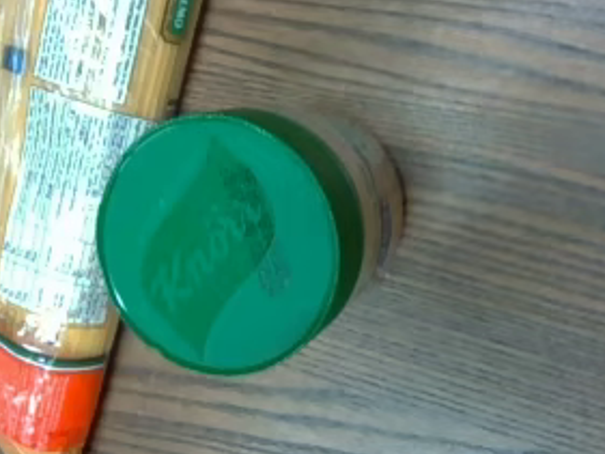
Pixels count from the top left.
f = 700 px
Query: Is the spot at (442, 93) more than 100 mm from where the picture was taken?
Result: Yes
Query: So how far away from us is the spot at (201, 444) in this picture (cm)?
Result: I'd estimate 27.8 cm.
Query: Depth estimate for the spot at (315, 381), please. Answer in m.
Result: I'd estimate 0.258 m.
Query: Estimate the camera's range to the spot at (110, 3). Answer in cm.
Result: Maybe 22.5 cm.
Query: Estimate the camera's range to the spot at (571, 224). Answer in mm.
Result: Roughly 222 mm from the viewpoint.
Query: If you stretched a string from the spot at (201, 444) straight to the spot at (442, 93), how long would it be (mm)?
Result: Close to 164 mm.
